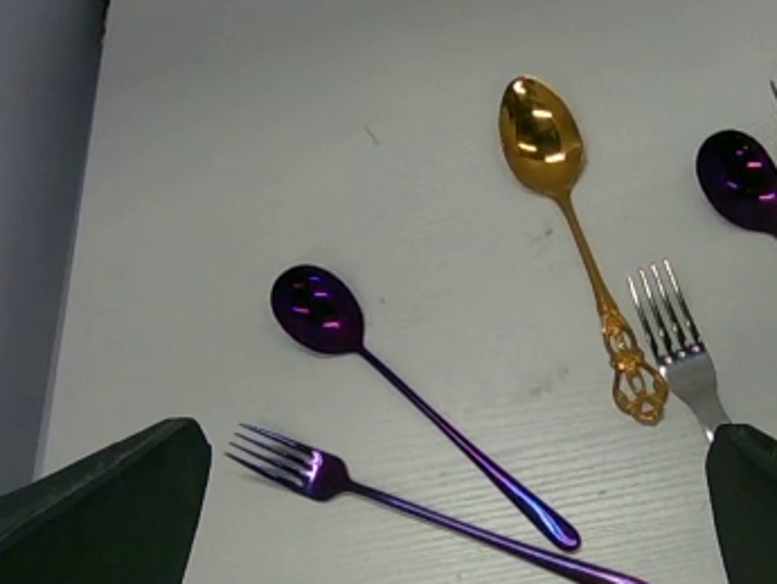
The camera is separated from the purple spoon @ 314,307 by 452 mm.
Counting only the direction the gripper points, the gold spoon @ 539,134 is ahead of the jaw tips by 297 mm.
With the gripper as reference, the purple spoon @ 314,307 sits to the left.
Distance from the claw tips to the purple fork @ 284,461 is estimated at 306 mm.
